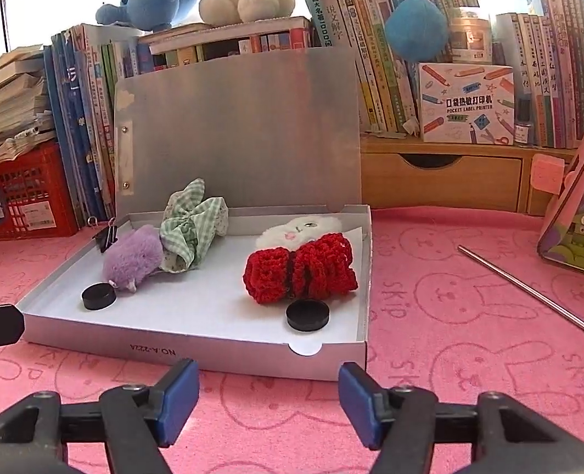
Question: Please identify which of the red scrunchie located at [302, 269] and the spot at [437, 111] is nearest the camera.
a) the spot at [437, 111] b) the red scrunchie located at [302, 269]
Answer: b

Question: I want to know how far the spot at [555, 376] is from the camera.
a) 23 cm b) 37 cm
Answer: a

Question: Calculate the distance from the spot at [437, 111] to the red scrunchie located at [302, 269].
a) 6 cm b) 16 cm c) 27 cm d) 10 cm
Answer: c

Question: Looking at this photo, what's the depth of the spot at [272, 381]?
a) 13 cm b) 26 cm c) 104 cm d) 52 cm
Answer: b

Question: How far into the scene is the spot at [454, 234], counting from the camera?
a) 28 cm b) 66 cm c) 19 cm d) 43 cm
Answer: d

